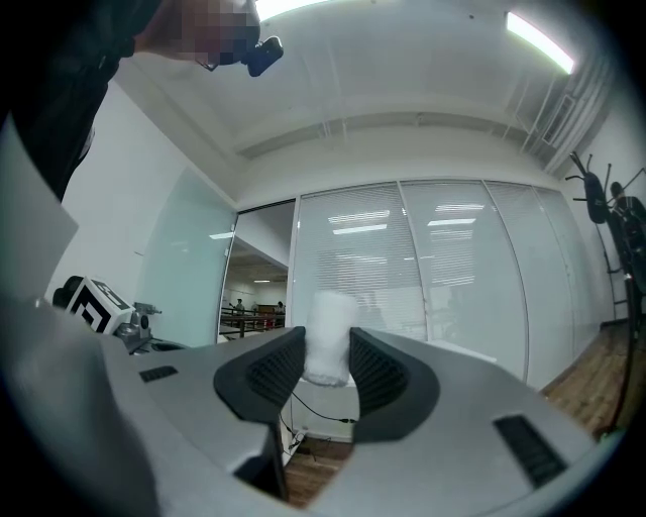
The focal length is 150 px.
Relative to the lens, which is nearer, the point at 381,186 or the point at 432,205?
the point at 432,205

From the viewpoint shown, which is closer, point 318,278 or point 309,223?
point 318,278

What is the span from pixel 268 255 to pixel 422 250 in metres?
2.93

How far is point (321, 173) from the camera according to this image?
5.662ft

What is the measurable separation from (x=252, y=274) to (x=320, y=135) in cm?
366.0

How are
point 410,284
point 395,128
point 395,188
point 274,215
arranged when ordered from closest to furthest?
point 410,284 → point 395,188 → point 395,128 → point 274,215

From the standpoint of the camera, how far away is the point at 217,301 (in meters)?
1.43

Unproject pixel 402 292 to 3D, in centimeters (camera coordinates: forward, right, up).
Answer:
(108.5, 59.3, -28.6)

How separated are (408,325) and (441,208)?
1.12 meters

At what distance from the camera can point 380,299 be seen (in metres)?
1.11

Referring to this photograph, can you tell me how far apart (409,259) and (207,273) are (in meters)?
1.94

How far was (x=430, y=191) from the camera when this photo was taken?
1.32m

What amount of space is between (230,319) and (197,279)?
897 mm

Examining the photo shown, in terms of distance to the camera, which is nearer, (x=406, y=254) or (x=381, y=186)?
(x=406, y=254)

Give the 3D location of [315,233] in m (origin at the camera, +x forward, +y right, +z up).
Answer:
(1.453, -0.094, 0.207)

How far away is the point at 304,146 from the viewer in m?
2.06

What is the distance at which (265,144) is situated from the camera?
212.2 cm

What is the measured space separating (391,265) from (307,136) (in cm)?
231.4

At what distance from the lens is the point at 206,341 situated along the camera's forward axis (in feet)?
3.92

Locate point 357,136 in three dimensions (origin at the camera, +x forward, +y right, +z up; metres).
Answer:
(1.858, 0.471, 1.714)

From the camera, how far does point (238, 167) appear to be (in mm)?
2182

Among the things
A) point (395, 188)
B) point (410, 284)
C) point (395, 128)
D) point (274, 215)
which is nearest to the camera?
point (410, 284)

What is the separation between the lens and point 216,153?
176.5 cm
